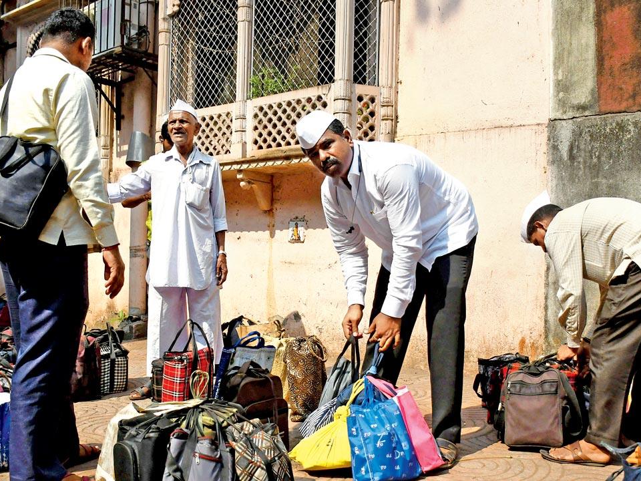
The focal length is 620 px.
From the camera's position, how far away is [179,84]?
778 cm

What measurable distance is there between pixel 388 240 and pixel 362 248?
0.21 m

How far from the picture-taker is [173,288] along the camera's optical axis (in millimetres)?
4611

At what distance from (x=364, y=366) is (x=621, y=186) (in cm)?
285

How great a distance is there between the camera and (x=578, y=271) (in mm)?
3260

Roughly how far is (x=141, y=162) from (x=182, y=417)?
242 inches

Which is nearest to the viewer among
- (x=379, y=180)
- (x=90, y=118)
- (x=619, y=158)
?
(x=90, y=118)

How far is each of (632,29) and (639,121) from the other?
2.49 feet

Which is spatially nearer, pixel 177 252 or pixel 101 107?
pixel 177 252

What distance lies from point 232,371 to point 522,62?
12.8 feet

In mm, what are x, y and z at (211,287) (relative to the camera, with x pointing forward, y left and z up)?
(4695, 827, -357)

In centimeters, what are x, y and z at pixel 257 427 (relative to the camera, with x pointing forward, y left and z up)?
(259, 26, -78)

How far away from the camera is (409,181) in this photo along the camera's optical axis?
3.13 metres

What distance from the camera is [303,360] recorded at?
4.27 m

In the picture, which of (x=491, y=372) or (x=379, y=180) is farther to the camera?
(x=491, y=372)

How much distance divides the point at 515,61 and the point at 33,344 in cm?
464

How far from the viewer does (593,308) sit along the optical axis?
5.11m

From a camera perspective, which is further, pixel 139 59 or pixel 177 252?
pixel 139 59

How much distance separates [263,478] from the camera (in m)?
2.44

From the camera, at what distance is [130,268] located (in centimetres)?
864

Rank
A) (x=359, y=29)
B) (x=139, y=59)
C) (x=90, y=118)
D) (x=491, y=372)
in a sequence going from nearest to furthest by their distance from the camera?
(x=90, y=118) < (x=491, y=372) < (x=359, y=29) < (x=139, y=59)

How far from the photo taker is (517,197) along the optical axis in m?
5.46

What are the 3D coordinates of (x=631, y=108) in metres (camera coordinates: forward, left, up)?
(4.94, -2.49, 1.06)
